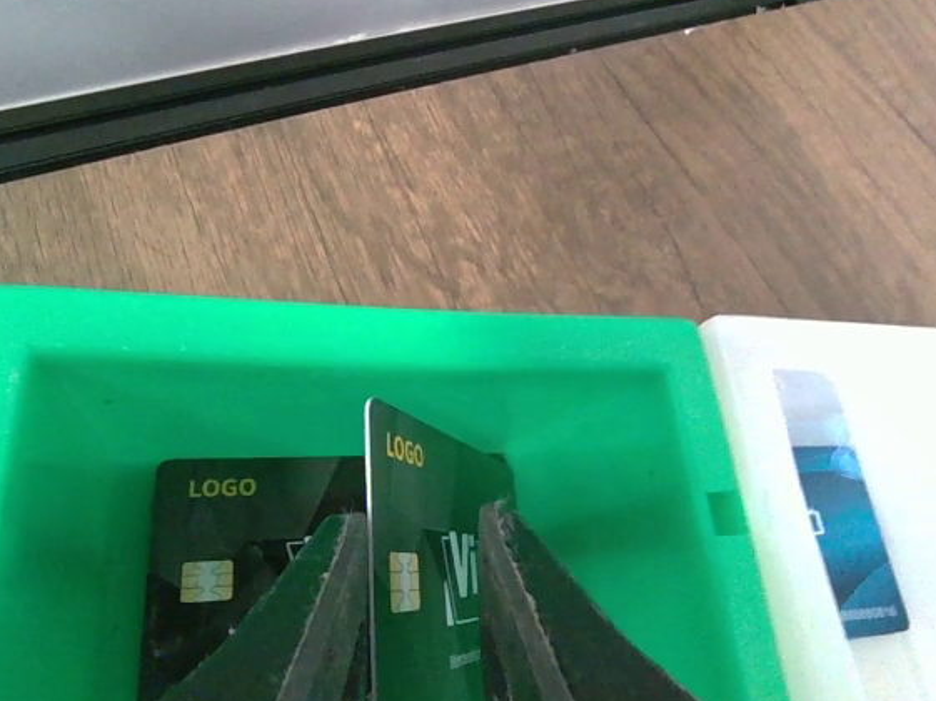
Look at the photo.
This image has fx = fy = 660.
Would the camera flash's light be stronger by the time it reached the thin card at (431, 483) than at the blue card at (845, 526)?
Yes.
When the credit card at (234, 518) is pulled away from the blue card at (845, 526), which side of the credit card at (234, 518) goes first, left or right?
Left.
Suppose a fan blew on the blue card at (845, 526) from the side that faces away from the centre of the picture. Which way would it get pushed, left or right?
Left.
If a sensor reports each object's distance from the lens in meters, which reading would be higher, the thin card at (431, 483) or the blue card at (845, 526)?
The blue card.
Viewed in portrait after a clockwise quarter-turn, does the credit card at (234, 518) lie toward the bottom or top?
Top.
